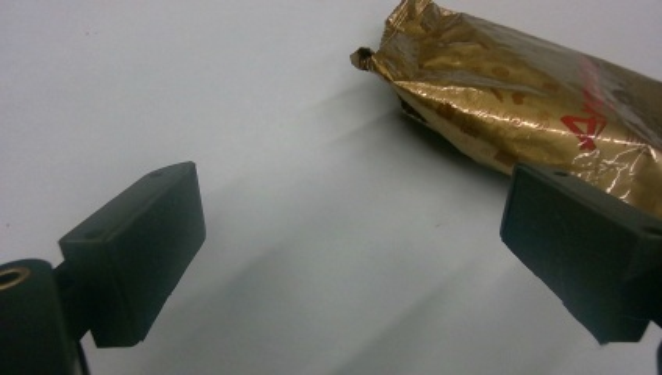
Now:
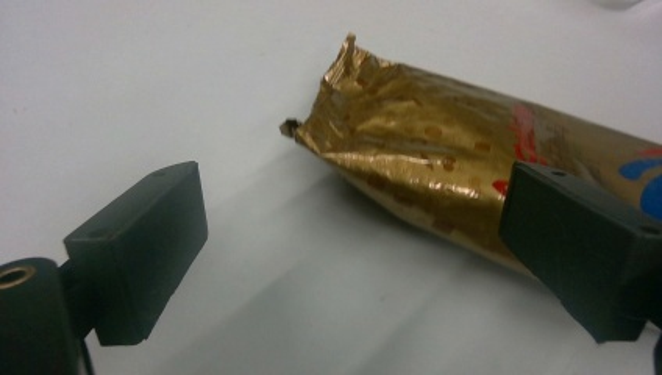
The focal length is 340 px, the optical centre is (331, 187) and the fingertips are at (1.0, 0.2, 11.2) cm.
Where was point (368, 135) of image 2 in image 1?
[436, 70]
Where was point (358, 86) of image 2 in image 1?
[421, 30]
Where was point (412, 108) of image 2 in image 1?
[479, 50]
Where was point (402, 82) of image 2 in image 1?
[465, 28]
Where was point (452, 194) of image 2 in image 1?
[519, 125]
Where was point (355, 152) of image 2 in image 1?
[426, 82]
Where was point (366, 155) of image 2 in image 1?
[437, 85]
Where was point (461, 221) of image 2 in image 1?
[525, 152]
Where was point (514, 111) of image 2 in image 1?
[579, 62]
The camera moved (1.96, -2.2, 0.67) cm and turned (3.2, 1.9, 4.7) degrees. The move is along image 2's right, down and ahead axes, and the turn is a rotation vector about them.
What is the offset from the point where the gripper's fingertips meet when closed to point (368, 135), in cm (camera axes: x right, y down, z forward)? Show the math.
Same point in image 1: (436, 70)
Lens distortion: small
With the camera's turn undone = (436, 70) rotated by (-3.2, -1.9, -4.7) degrees = (413, 84)
Shift in y = 84 - 135 = -51 px
Pixels from centre = 84 - 187 = -103 px
Depth = (focal length * move down - pixels from centre * move ahead) / shift = (340 * (-2.2) - (-103) * 0.67) / (-51) = (-748 - (-69.01)) / (-51) = -678.99 / (-51) = 13.3 cm
Right of the camera = (x - centre x) * depth / focal length = (368 - 331) * 13.3 / 340 = 1.4 cm
Down from the camera = (y - centre y) * depth / focal length = (135 - 187) * 13.3 / 340 = -2.0 cm
Offset = (right, down, depth) - fingertips = (1.4, -2.0, 13.3) - (1.0, 0.2, 11.2) = (0.4, -2.2, 2.1) cm
Between the fingers? no
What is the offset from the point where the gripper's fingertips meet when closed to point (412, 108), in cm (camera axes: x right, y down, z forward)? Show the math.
Same point in image 1: (479, 50)
Lens distortion: small
With the camera's turn undone = (479, 50) rotated by (-3.2, -1.9, -4.7) degrees = (452, 62)
Shift in y = 62 - 108 = -46 px
Pixels from centre = 62 - 187 = -125 px
Depth = (focal length * move down - pixels from centre * move ahead) / shift = (340 * (-2.2) - (-125) * 0.67) / (-46) = (-748 - (-83.75)) / (-46) = -664.25 / (-46) = 14.4 cm
Right of the camera = (x - centre x) * depth / focal length = (412 - 331) * 14.4 / 340 = 3.4 cm
Down from the camera = (y - centre y) * depth / focal length = (108 - 187) * 14.4 / 340 = -3.3 cm
Offset = (right, down, depth) - fingertips = (3.4, -3.3, 14.4) - (1.0, 0.2, 11.2) = (2.4, -3.5, 3.2) cm
Between the fingers? no
